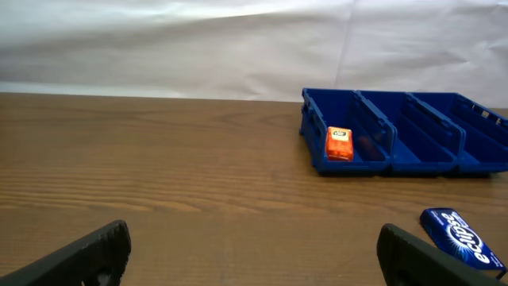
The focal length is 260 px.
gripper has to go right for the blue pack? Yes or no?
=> yes
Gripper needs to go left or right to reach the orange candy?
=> right
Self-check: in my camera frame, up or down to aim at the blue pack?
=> down
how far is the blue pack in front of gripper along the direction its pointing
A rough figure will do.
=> roughly 14 cm
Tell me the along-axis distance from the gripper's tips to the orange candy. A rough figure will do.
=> roughly 30 cm
